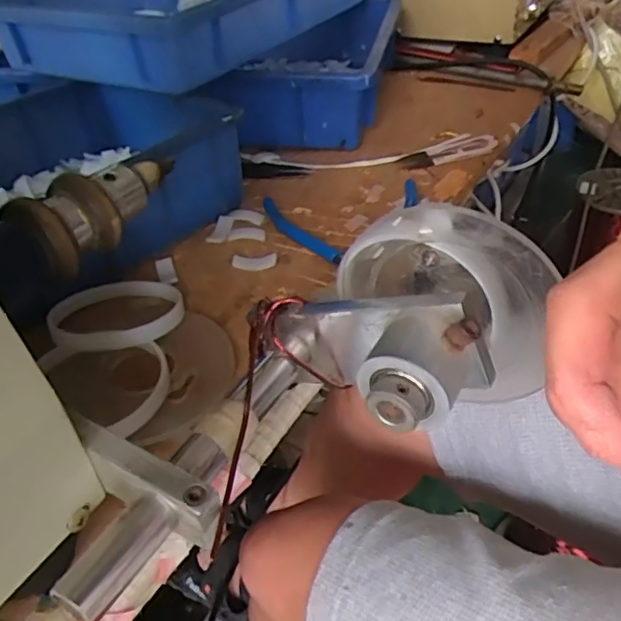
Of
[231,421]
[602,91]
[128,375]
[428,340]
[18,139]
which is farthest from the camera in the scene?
[602,91]

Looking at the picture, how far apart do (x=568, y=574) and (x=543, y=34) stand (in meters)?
0.709

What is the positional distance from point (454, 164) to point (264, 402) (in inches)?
14.01

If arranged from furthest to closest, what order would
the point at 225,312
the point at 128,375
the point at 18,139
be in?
the point at 18,139, the point at 225,312, the point at 128,375

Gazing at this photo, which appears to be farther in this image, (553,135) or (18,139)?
(553,135)

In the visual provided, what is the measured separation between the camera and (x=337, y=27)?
2.235 ft

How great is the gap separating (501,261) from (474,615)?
0.178 m

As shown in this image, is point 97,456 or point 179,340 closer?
point 97,456

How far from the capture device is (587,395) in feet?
0.545

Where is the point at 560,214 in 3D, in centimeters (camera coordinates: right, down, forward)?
(83.9, -32.3, 194.2)

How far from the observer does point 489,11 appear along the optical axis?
800 mm

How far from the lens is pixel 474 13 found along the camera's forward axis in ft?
2.604

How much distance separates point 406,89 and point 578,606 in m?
0.596

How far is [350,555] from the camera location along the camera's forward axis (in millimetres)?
339

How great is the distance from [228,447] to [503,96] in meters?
0.585

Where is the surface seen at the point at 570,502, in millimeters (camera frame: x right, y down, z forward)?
(171, 127, 380)

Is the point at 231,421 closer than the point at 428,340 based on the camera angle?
No

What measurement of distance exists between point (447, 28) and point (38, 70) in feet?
1.749

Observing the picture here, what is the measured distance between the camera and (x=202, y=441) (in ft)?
0.805

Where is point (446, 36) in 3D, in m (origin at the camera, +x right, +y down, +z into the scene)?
(0.188, -0.379, 0.800)

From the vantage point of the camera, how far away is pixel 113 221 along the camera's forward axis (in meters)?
0.277

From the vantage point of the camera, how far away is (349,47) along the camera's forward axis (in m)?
0.743

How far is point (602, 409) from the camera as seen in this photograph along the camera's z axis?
0.165m
